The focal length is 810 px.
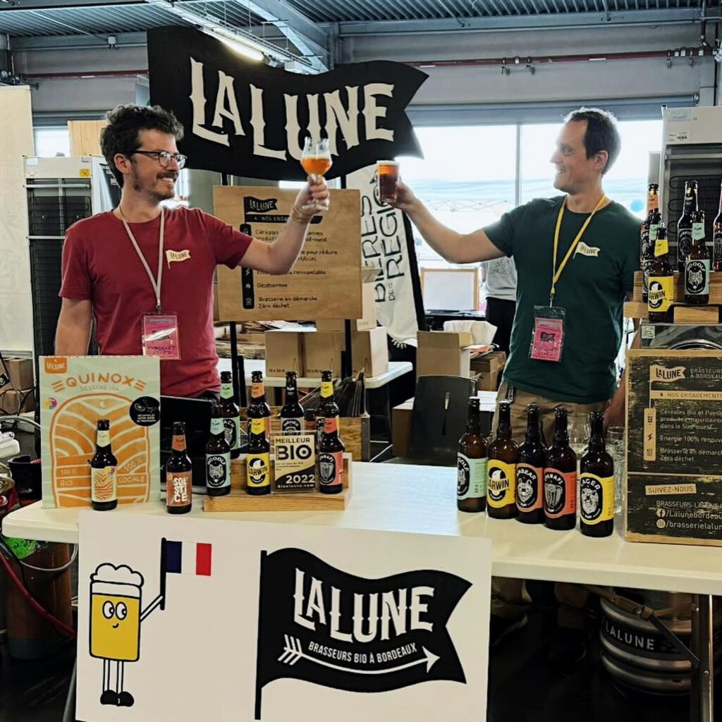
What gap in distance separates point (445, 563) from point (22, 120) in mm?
5546

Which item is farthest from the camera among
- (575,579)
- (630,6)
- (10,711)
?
(630,6)

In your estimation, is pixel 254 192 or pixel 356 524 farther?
pixel 254 192

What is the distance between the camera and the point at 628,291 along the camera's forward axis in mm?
2572

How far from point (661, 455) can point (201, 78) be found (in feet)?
6.15

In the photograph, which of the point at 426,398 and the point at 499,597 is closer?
the point at 499,597

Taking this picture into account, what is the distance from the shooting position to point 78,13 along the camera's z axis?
8312 mm

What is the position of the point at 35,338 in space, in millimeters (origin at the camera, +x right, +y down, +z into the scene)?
(-2432, -171, 6066)

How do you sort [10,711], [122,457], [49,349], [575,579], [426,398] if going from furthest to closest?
[49,349], [426,398], [10,711], [122,457], [575,579]

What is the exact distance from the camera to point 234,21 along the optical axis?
849 cm

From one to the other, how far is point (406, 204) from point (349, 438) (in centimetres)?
96

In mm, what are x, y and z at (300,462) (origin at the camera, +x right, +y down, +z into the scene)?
(-134, 222, 1777)

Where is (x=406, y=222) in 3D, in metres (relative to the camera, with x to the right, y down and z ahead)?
(0.26, -0.79, 4.62)

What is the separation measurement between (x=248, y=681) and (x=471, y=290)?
7004 mm

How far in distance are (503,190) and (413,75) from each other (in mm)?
6806

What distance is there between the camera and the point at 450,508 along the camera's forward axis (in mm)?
1824

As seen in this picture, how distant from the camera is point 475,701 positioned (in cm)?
156

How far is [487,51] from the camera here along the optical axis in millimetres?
8609

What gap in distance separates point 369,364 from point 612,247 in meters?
2.08

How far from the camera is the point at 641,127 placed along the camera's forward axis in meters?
8.65

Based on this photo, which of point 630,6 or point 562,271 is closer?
point 562,271

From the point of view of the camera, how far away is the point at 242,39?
273 inches

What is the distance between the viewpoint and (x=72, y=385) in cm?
178
